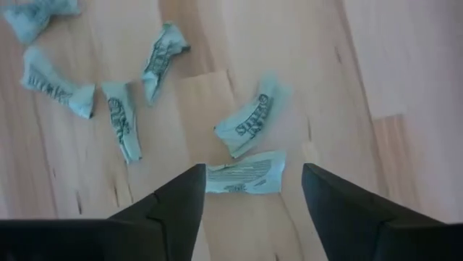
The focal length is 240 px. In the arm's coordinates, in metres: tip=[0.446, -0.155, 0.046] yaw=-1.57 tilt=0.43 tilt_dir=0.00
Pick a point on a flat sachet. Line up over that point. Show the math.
Flat sachet: pixel (242, 174)
Going straight down, the gripper lands at: (247, 165)
Offset right in the image ≈ -0.003 m
Offset up in the image ≈ -0.006 m
Image right, in the arm's axes = (cos(yaw), sin(yaw)) = (cos(-1.57), sin(-1.57)) = (0.001, -1.000)
Image up, in the arm's axes = (-sin(yaw), cos(yaw)) = (1.000, 0.001)
Move = offset right × image right + offset up × image up = -0.003 × (0.001, -1.000) + (-0.006) × (1.000, 0.001) = (-0.006, 0.003) m
Goal = tip + move = (0.446, -0.155) + (-0.006, 0.003) = (0.440, -0.152) m
Distance to move = √((-0.006)² + 0.003²) = 0.007 m
Lined up before the move (within 0.02 m)? 0.007 < 0.02, so yes
